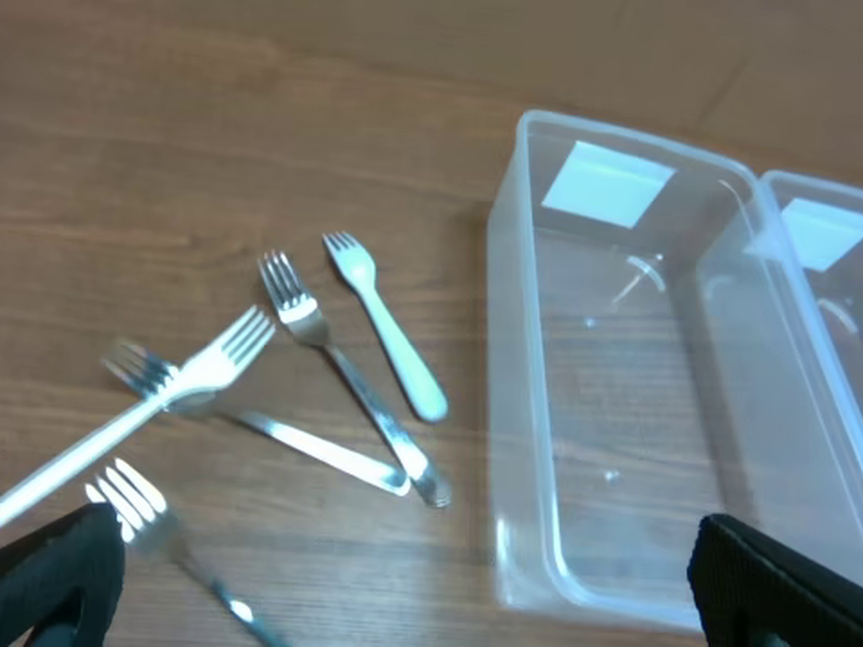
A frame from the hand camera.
Q: Does the metal fork located at 293,302 lie closer than 49 cm to the tips of the claw?
A: Yes B: No
A: A
Q: How much further along its pointing direction must the tool tip go to reach the level of the white fork located at 214,367?
A: 13.0 cm B: 7.3 cm C: 41.1 cm D: 23.1 cm
A: D
Q: How far does the white fork located at 214,367 sit to either side of the jaws?
A: left by 11.7 cm B: right by 11.7 cm
A: A
